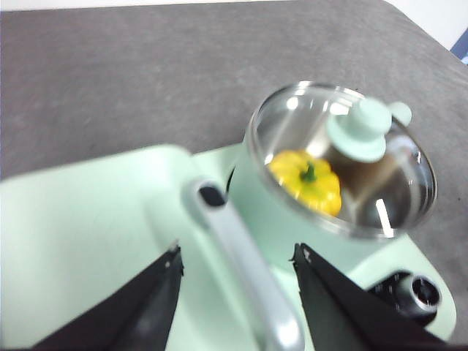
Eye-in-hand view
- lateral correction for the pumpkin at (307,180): right
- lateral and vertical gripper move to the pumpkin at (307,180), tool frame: 5.9 cm right; 3.5 cm down
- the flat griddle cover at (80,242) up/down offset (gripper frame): 5.3 cm down
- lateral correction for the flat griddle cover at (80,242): left
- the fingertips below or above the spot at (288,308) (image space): above
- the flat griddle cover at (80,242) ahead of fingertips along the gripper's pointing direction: 9.4 cm
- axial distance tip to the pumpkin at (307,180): 16.6 cm
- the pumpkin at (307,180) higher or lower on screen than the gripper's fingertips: higher
